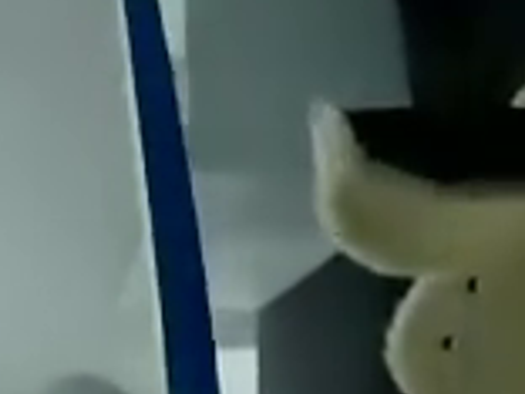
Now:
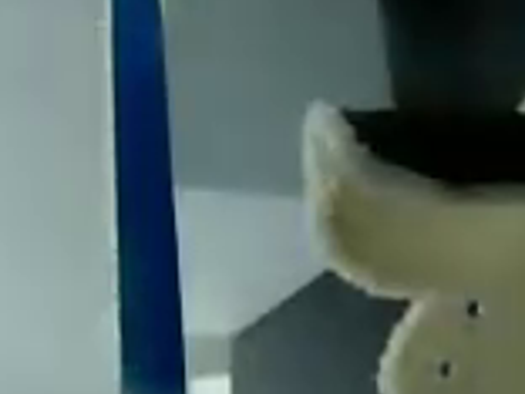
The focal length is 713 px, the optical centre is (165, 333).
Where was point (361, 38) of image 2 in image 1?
[375, 20]
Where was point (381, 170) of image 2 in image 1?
[379, 169]
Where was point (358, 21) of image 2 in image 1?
[373, 5]
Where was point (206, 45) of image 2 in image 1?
[227, 31]
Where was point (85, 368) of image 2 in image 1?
[115, 342]
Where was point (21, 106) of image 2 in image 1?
[47, 84]
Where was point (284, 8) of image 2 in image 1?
out of view
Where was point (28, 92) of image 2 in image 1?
[53, 70]
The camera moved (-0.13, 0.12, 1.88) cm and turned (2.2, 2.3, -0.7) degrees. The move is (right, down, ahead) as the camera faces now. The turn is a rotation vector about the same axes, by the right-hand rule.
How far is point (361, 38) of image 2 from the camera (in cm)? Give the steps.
Same point in image 1: (375, 20)
Lens distortion: too large to triangulate
Depth ≈ 40.1 cm
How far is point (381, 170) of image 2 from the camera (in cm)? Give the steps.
Same point in image 1: (379, 169)
Lens distortion: too large to triangulate
Depth ≈ 11.5 cm
